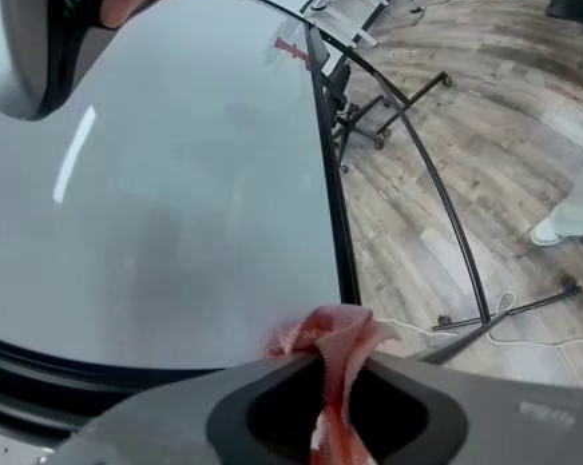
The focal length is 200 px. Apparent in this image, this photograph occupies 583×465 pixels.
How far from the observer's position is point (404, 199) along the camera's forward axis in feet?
3.301

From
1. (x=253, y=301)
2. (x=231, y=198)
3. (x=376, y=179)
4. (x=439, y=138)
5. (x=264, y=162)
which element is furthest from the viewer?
(x=376, y=179)

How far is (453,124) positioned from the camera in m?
0.807

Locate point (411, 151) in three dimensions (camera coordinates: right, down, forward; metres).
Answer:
(0.692, -0.496, 1.035)

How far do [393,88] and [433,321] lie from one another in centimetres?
133.8

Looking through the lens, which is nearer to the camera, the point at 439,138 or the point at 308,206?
the point at 308,206

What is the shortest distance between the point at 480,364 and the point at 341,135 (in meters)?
1.619

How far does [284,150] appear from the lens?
0.221 metres

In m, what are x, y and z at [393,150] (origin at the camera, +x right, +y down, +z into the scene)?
(0.638, -0.541, 1.152)

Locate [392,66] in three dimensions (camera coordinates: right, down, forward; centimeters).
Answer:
(79.9, -145.1, 134.1)

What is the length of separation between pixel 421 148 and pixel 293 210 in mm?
703

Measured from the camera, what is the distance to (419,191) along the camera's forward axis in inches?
36.85

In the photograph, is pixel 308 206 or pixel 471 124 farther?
pixel 471 124

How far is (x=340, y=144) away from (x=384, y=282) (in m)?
1.081

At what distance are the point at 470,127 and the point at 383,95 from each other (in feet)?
2.623

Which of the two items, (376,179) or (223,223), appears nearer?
(223,223)

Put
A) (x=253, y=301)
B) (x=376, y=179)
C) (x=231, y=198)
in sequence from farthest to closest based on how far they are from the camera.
(x=376, y=179) → (x=231, y=198) → (x=253, y=301)

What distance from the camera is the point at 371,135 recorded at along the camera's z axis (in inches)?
49.52

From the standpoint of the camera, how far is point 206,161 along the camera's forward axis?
183mm

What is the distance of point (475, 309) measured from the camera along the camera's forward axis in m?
0.574

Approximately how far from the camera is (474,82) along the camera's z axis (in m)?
0.718

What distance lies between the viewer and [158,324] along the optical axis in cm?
13.0

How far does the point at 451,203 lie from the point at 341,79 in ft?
3.713
